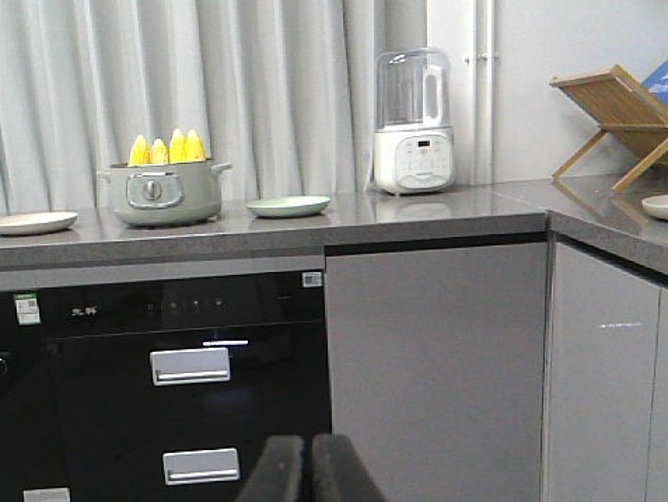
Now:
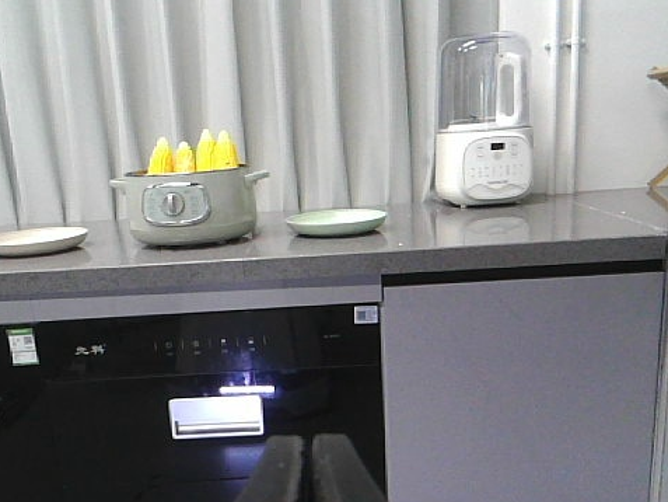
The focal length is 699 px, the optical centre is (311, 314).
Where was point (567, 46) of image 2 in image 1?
[484, 59]
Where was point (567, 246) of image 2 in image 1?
[470, 221]
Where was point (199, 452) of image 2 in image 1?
[176, 396]
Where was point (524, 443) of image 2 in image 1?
[441, 383]
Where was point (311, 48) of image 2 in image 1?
[267, 58]
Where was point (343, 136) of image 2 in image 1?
[296, 135]
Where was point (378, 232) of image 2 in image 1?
[323, 214]
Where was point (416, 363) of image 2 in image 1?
[354, 319]
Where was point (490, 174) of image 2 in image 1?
[418, 167]
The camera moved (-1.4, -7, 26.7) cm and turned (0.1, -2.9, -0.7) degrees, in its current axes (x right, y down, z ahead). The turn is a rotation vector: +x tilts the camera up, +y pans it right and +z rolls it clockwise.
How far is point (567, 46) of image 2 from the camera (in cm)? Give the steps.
In image 1: (484, 59)
Lens distortion: small
Corrected for the turn = (484, 59) rotated by (-0.1, 2.9, 0.7) degrees = (525, 59)
Shift in x = 525 - 567 = -42 px
Pixels from centre = 525 - 311 = 214 px
Depth = (focal length * move right - pixels from centre * move ahead) / shift = (699 * (-1.4) - 214 * 26.7) / (-42) = (-978.6 - 5713.8) / (-42) = -6692.4 / (-42) = 159.3 cm
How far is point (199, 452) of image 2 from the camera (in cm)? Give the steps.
In image 1: (176, 396)
Lens distortion: small
Corrected for the turn = (176, 396) rotated by (-0.1, 2.9, 0.7) degrees = (211, 395)
Shift in y = 395 - 452 = -57 px
Pixels from centre = 395 - 314 = 81 px
Depth = (focal length * move down - pixels from centre * move ahead) / shift = (699 * (-7) - 81 * 26.7) / (-57) = (-4893 - 2162.7) / (-57) = -7055.7 / (-57) = 123.8 cm
